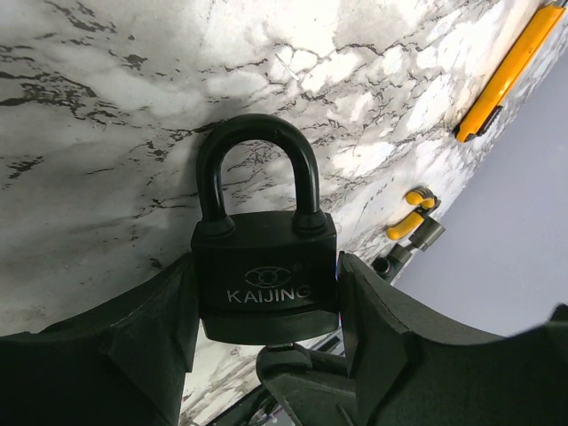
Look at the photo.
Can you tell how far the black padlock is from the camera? 12.1 cm.
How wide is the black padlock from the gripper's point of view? 5.1 cm.
